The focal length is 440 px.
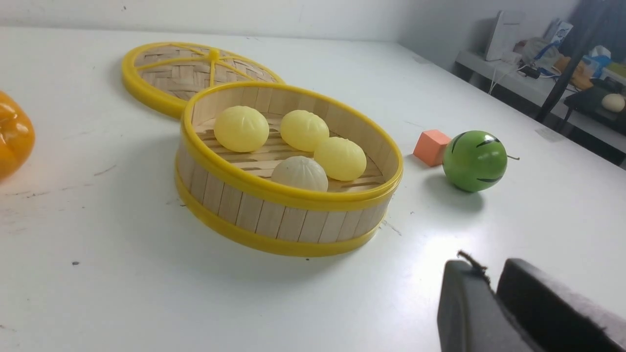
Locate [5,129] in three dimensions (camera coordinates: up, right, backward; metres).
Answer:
(0.039, -0.236, -0.337)

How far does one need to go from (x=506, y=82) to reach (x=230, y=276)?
45.08 inches

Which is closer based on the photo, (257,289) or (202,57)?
(257,289)

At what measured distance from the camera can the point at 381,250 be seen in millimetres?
426

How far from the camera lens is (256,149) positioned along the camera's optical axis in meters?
0.45

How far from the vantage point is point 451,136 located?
0.72 meters

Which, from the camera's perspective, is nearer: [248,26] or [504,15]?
[248,26]

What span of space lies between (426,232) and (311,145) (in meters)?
0.15

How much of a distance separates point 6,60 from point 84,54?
95 millimetres

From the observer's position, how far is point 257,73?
63.3 cm

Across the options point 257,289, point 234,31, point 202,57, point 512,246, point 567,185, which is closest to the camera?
point 257,289

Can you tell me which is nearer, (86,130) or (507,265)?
(507,265)

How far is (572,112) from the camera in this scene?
3.685 ft

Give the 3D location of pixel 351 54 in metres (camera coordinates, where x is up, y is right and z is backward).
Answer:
(0.272, 0.078, -0.947)

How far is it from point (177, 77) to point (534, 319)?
0.53 meters

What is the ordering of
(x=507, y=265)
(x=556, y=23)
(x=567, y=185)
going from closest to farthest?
(x=507, y=265) → (x=567, y=185) → (x=556, y=23)

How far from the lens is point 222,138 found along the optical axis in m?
0.43

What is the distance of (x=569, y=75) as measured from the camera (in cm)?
96.0

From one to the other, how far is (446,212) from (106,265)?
1.182ft

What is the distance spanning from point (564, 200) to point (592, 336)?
62.4 centimetres

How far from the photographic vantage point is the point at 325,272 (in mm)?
380

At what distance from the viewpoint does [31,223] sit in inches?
13.26

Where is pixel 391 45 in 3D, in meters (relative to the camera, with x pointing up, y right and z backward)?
(0.340, 0.191, -1.105)
